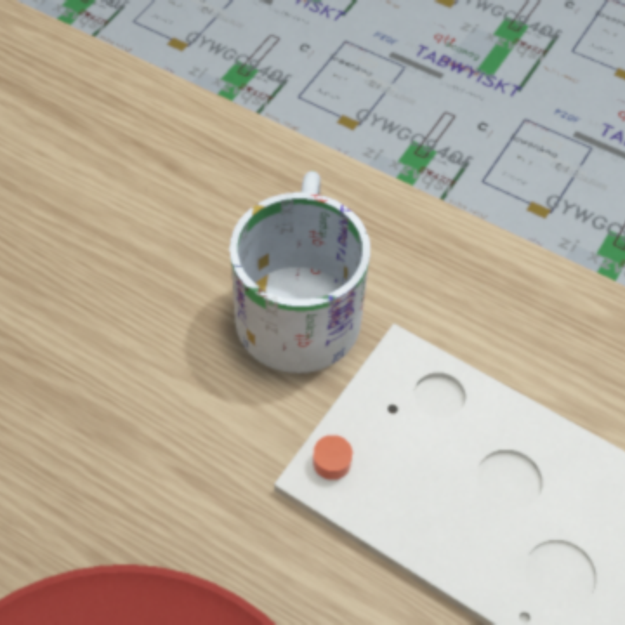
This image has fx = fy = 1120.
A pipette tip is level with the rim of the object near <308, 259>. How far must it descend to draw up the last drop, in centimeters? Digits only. 6.7
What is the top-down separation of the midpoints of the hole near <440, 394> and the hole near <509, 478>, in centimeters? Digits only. 6.2
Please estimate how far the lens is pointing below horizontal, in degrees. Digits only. 57
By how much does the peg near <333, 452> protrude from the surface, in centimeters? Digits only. 1.2
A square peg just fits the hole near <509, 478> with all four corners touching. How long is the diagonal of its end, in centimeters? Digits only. 3.5
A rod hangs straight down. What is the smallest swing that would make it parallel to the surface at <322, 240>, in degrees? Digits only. 0
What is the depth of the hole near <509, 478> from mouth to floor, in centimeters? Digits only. 0.5
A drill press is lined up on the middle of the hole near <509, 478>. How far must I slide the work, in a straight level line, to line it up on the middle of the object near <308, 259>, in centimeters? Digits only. 15.7
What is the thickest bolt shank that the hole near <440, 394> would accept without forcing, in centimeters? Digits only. 2.9
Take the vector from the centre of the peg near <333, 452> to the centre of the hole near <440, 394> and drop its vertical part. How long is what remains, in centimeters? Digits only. 7.5
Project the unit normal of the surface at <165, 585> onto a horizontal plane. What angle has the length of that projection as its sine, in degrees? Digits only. 27
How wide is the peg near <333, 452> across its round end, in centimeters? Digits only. 2.1
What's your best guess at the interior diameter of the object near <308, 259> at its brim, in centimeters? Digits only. 6.9
